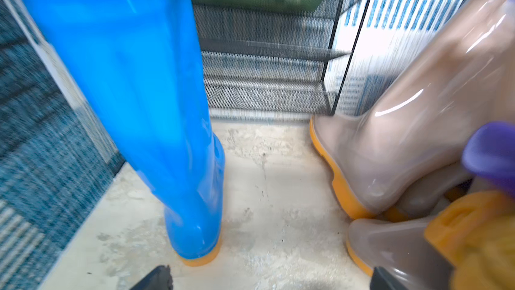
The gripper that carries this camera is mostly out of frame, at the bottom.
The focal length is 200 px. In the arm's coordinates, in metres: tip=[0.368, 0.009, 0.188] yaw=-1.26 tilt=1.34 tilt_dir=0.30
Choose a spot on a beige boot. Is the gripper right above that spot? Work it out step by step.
Beige boot: at (382, 148)
Spot straight below the gripper: below the picture
Gap right in the picture: about 0.143 m
Gap up in the picture: about 0.167 m
Picture right, in the arm's axes = (cos(yaw), sin(yaw)) = (cos(-1.26), sin(-1.26)) = (0.306, -0.952)
Picture up, in the arm's axes = (-sin(yaw), cos(yaw)) = (0.952, 0.306)
Move = gap right * picture right + gap up * picture up = 0.143 * (0.306, -0.952) + 0.167 * (0.952, 0.306) = (0.203, -0.085) m
New position = tip + move = (0.368, 0.009) + (0.203, -0.085) = (0.571, -0.076) m
Length of the move = sqrt(0.203^2 + (-0.085)^2) = 0.220 m
Lined up (within 0.02 m)? 0.220 >= 0.02, so no
